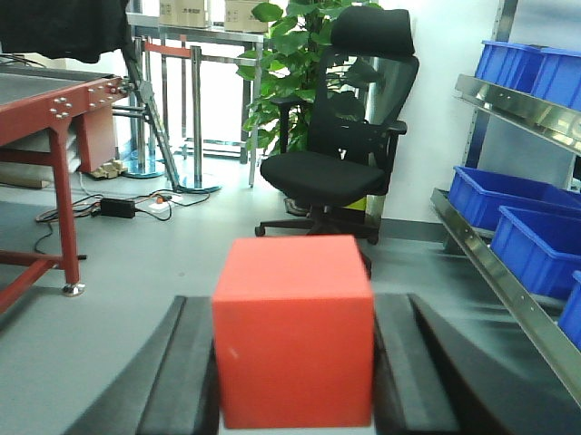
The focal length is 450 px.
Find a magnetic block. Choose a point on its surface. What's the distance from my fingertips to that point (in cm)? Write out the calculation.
Where the fingertips would meet: pixel (291, 313), depth ~ 12.0 cm
Magnetic block: pixel (293, 298), depth ~ 8.8 cm
Forward = object depth - fingertip depth = 8.8 - 12.0 = -3.2 cm
Right of the fingertips ~ 0.0 cm
Down from the fingertips ~ -1.1 cm
Total distance = sqrt(forward**2 + right**2 + down**2) = sqrt((-3.2)**2 + 0.0**2 + (-1.1)**2) = 3.4 cm
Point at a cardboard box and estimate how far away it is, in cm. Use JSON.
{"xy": [239, 18], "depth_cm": 264.1}
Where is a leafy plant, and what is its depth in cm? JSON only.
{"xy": [300, 35], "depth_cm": 240.0}
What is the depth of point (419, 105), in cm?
221.0
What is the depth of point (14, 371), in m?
1.380
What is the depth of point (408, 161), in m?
2.322
